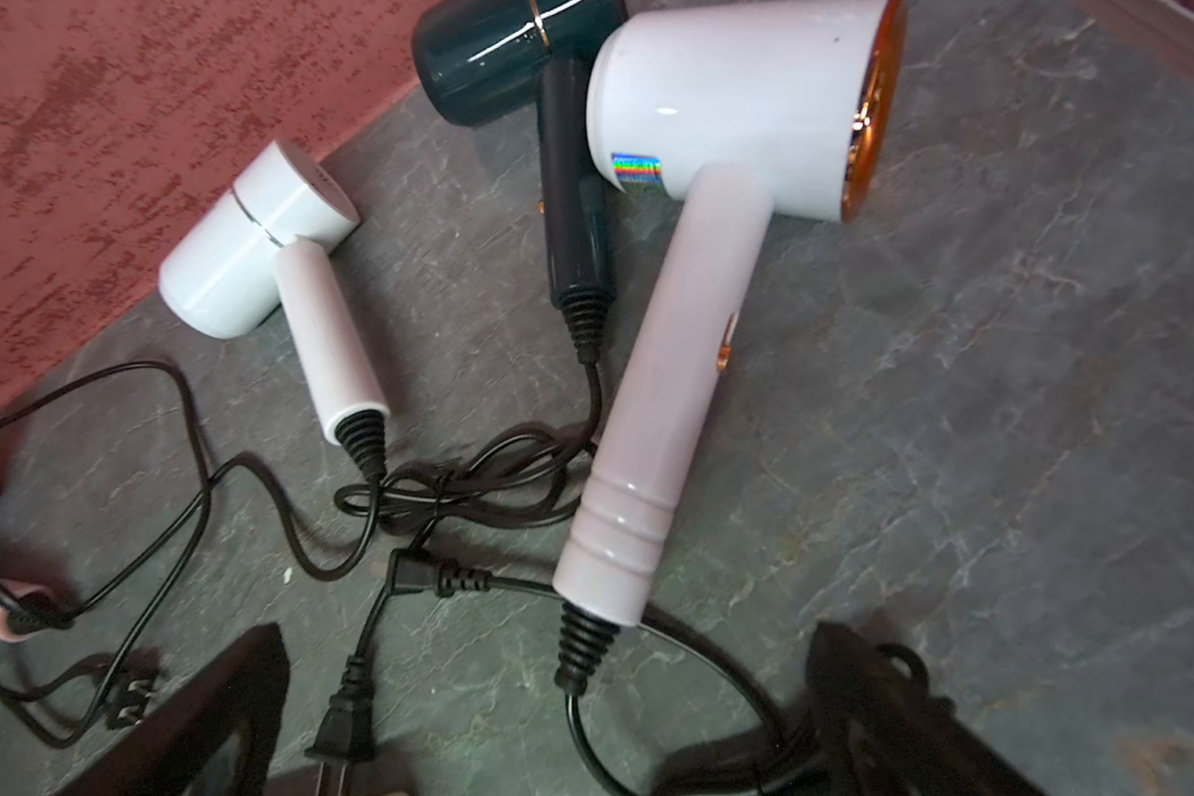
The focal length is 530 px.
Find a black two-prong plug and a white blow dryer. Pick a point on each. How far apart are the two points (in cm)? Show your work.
Black two-prong plug: pixel (342, 746), depth ≈ 23.4 cm
White blow dryer: pixel (738, 99), depth ≈ 19.3 cm
Gap in the image plane ≈ 29.6 cm
Depth gap = 23.4 - 19.3 = 4.1 cm
Distance = √(gap in the image plane² + depth gap²) = √(29.6² + 4.1²) = 29.9 cm
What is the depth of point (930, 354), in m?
0.202
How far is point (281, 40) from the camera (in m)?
0.365
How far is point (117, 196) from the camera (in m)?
0.415
